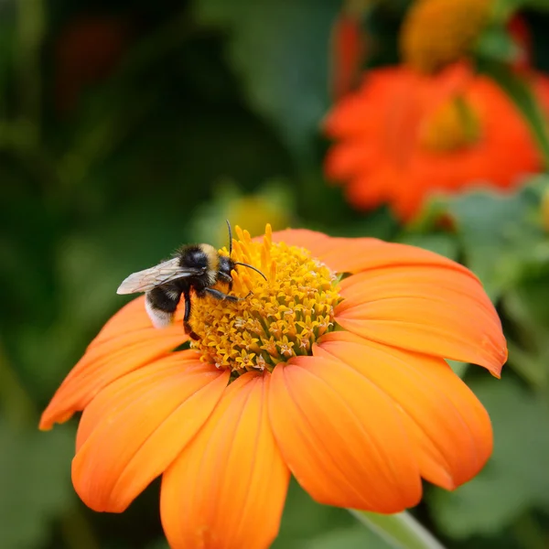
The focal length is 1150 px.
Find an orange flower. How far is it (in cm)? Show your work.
Pixel: (289, 391)
Edges: (44, 427), (498, 332)
Size in the image = sqrt((498 - 44)^2 + (427 - 332)^2) = 464 px
Physical size: about 6.3 cm
Distance = focal length * physical size / size in the image = 1150 * 6.3 / 464 = 15.6 cm
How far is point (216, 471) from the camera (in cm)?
14.8
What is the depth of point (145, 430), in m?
0.156
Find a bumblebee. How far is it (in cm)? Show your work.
Pixel: (184, 281)
Edges: (116, 292), (248, 264)
Size in the image = sqrt((248 - 116)^2 + (292 - 264)^2) = 135 px
Physical size: about 2.1 cm
Distance = focal length * physical size / size in the image = 1150 * 2.1 / 135 = 17.9 cm
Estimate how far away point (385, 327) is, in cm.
16.2
